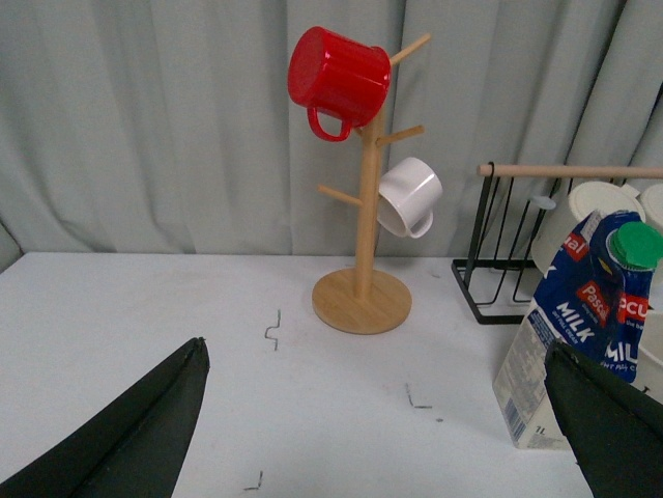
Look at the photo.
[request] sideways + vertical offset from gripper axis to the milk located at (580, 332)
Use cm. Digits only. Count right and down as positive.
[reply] (18.2, 13.8)
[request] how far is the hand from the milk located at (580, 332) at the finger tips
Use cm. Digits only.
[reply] 28.2
